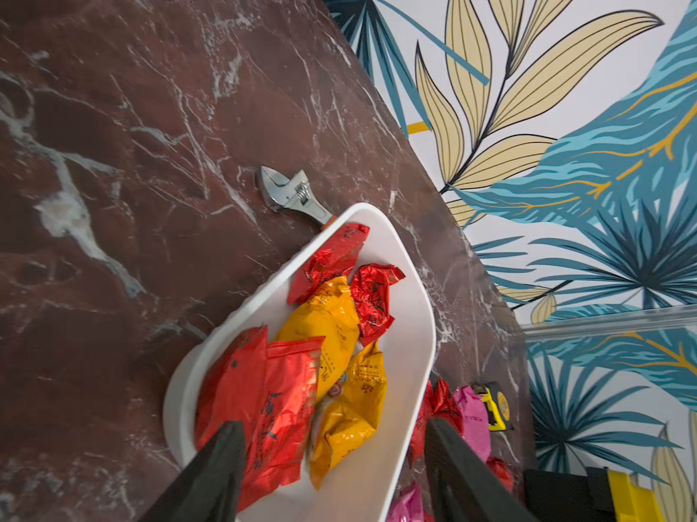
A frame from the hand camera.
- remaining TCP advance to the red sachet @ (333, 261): 15.0 cm.
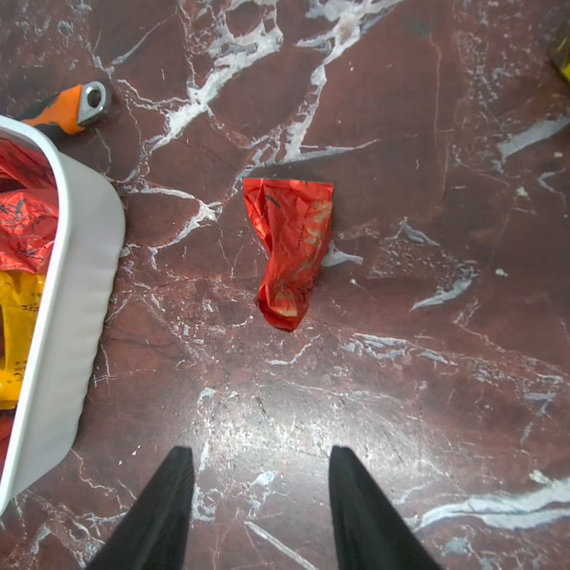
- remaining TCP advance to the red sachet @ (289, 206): 11.6 cm.
